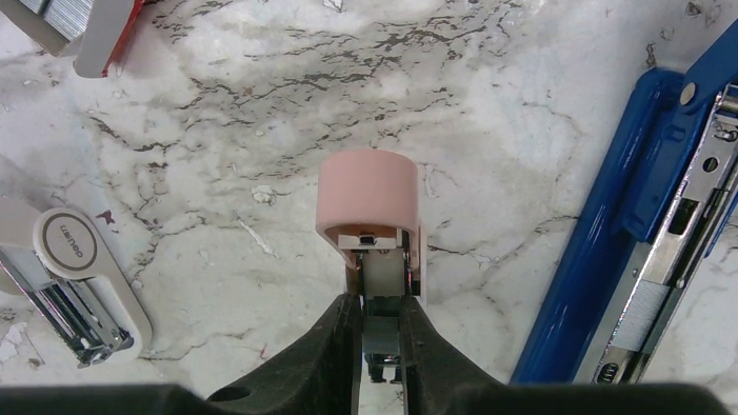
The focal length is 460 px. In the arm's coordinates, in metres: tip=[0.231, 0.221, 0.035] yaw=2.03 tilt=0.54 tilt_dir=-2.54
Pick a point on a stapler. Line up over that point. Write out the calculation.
Stapler: at (38, 251)
Going straight down, the gripper lands at: (381, 301)
Gap right in the image: about -0.111 m
Gap up in the image: about 0.019 m
Image right, in the arm's axes = (cos(yaw), sin(yaw)) = (cos(2.03), sin(2.03)) = (-0.443, 0.896)
Image up, in the arm's axes = (-sin(yaw), cos(yaw)) = (-0.896, -0.443)
Move = gap right * image right + gap up * image up = -0.111 * (-0.443, 0.896) + 0.019 * (-0.896, -0.443) = (0.032, -0.108) m
Goal = tip + move = (0.231, 0.221) + (0.032, -0.108) = (0.263, 0.113) m
Length of the move = sqrt(0.032^2 + (-0.108)^2) = 0.113 m
Lined up before moving (within 0.02 m)? 0.113 >= 0.02, so no
